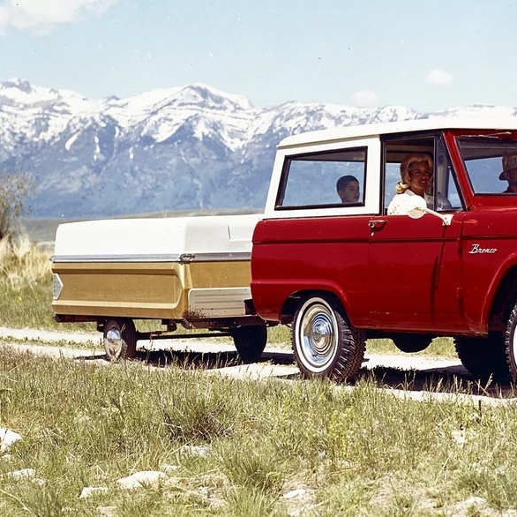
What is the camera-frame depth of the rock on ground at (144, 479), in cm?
731.2
